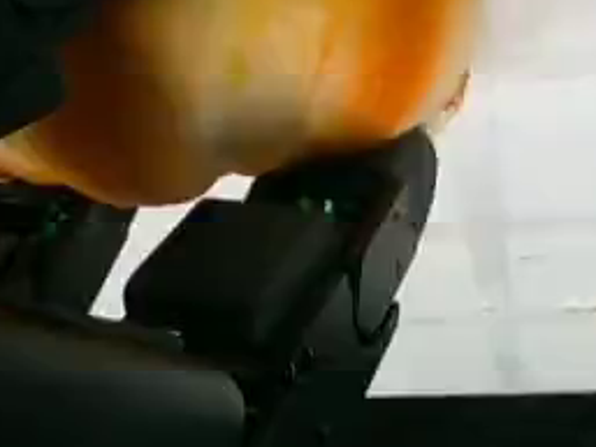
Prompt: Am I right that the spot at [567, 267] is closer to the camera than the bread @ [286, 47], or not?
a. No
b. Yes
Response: a

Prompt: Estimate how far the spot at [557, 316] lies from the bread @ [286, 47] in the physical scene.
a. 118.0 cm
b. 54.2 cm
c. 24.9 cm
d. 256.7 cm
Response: c

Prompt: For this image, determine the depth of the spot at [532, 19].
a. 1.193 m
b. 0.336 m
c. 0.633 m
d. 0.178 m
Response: d

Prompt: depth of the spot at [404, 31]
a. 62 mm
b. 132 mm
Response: b

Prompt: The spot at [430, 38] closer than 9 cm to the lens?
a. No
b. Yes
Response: a

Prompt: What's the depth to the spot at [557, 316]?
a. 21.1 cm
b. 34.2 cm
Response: b

